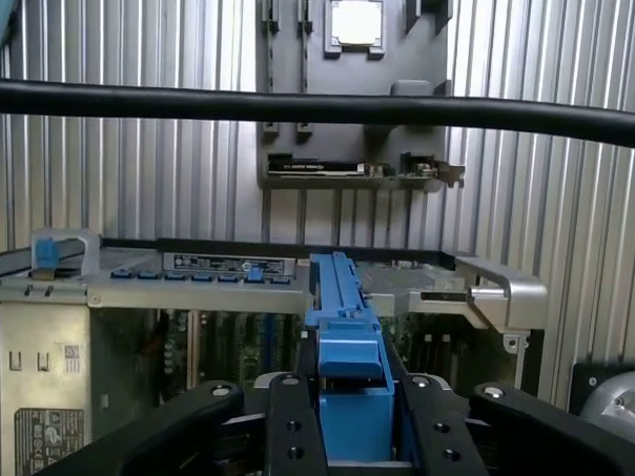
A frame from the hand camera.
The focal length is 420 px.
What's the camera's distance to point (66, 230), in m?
Around 0.321 m

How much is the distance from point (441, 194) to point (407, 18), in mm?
Around 193 mm

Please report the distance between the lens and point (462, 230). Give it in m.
Around 0.481 m

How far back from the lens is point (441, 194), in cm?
Around 47.5 cm

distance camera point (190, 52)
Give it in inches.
Around 17.3 in

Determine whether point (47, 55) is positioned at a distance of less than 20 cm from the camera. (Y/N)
N

